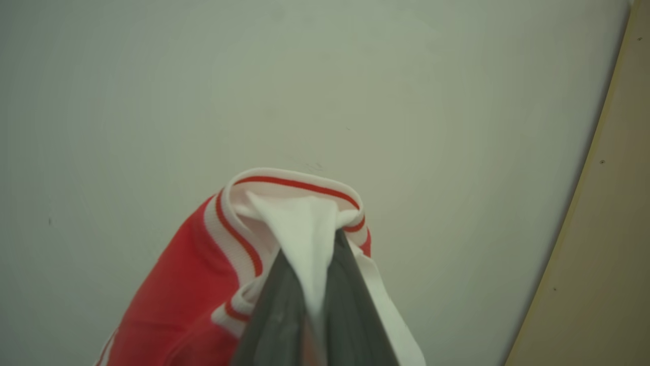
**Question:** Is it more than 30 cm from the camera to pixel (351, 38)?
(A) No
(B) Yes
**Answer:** B

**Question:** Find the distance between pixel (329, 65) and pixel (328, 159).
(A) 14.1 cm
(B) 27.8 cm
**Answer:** A

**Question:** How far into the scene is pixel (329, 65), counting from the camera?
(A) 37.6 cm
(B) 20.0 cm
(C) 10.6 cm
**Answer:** A

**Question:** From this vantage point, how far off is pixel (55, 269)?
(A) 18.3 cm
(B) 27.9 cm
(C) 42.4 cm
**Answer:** C

